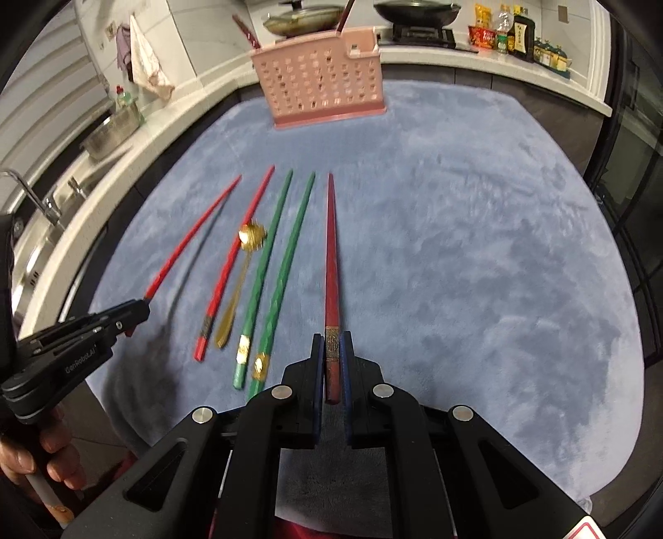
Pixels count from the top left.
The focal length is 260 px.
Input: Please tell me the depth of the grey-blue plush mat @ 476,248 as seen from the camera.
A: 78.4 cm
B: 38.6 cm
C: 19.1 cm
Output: C: 19.1 cm
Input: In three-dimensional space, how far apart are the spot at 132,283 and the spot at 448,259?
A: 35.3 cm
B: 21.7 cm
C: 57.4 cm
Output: A: 35.3 cm
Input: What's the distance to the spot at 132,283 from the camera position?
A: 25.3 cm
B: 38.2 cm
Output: A: 25.3 cm
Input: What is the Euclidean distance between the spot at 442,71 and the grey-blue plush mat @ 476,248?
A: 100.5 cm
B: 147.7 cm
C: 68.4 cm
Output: C: 68.4 cm
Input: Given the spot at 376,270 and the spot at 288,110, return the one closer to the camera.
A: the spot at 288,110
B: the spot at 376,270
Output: B: the spot at 376,270
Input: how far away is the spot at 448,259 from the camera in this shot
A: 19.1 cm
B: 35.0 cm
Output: A: 19.1 cm
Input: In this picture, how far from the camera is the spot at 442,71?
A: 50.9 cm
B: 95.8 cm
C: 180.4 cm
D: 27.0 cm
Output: A: 50.9 cm
